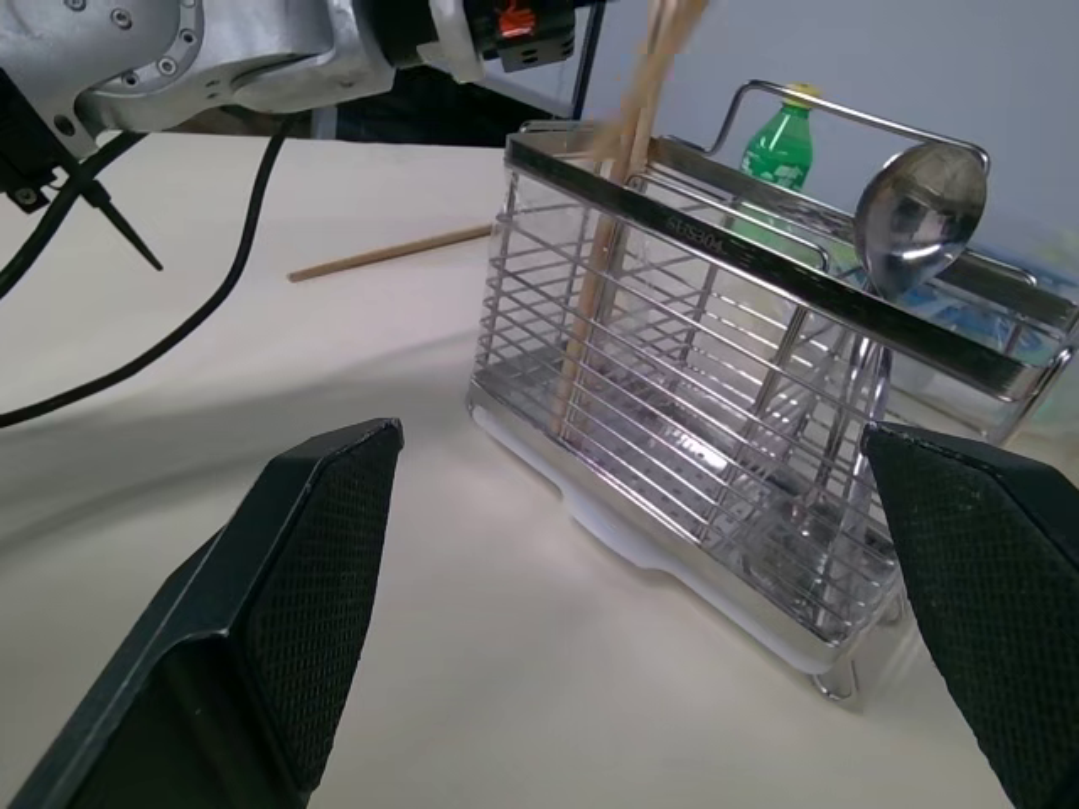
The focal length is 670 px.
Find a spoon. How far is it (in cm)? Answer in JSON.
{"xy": [917, 201], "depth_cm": 22.8}
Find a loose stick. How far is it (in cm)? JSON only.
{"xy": [398, 253], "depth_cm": 51.1}
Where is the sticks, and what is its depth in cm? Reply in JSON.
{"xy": [633, 135], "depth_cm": 28.7}
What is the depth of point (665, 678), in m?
0.243
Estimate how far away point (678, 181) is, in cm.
30.3
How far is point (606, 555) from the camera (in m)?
0.289
